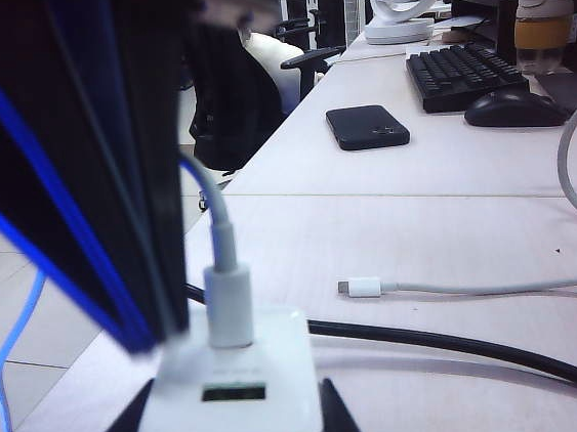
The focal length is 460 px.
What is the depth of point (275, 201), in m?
0.438
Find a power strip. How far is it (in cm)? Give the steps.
Pixel: (248, 399)
Endpoints: (155, 380), (316, 380)
Apparent size = 316 - 155 = 161 px
Physical size: about 3.1 cm
Distance from the camera = focal length * physical size / apparent size = 460 * 3.1 / 161 = 8.9 cm
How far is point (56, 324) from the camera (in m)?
1.535
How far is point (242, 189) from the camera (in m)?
0.470
